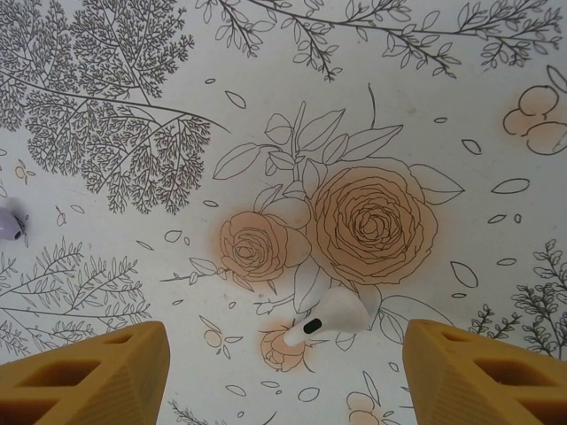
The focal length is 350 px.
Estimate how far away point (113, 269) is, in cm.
15.0
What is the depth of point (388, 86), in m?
0.099
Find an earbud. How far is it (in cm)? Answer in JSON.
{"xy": [11, 229], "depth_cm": 15.7}
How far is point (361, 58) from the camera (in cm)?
9.9
